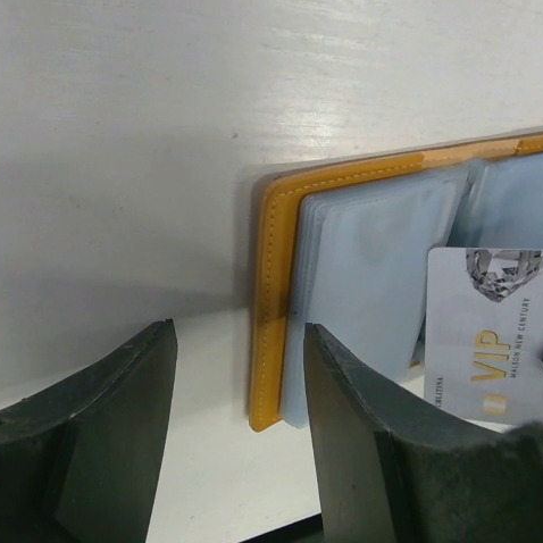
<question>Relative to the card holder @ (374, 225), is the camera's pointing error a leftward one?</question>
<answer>yes</answer>
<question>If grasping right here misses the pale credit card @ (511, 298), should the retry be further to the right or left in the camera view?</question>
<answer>right</answer>
